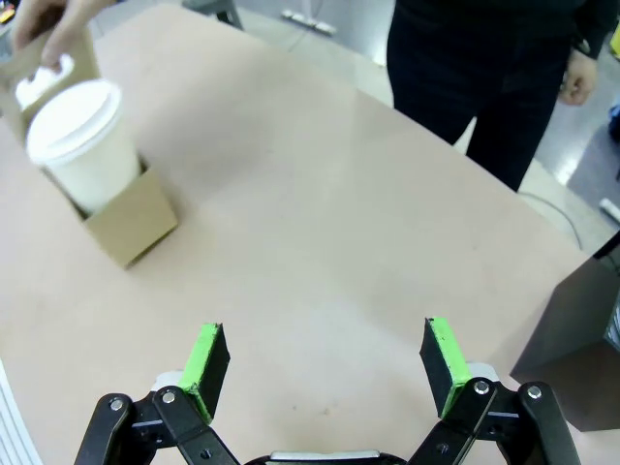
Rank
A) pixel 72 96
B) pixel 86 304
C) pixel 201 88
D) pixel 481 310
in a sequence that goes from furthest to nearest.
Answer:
1. pixel 201 88
2. pixel 86 304
3. pixel 481 310
4. pixel 72 96

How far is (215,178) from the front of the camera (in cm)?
39.9

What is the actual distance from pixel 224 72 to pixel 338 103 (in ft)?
0.662

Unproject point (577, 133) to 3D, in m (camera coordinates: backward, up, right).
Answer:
(-1.490, 0.591, 1.481)

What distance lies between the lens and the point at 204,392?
4.05 inches

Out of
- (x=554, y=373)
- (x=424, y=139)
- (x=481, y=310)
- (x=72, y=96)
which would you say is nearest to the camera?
(x=554, y=373)

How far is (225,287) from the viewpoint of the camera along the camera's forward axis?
0.334 metres

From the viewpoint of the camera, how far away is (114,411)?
0.264 ft

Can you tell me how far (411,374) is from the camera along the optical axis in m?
0.281

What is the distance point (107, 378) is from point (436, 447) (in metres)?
0.337

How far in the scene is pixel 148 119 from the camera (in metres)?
0.468

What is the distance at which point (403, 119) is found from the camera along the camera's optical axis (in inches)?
16.49

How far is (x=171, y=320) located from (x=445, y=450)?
0.996 feet

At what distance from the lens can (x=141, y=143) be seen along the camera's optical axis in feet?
1.456

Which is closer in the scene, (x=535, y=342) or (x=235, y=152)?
(x=535, y=342)

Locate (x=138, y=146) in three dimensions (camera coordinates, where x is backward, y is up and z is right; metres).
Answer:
(-0.443, 0.130, -0.241)

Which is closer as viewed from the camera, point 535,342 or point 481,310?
point 535,342

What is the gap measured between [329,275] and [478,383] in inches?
9.53

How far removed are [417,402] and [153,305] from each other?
0.266 m

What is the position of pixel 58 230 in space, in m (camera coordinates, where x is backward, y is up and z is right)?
(-0.388, 0.013, -0.336)

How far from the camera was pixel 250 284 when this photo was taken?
33.4 cm

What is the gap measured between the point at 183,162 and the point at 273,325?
9.43 inches

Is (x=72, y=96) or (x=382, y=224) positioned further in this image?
(x=382, y=224)
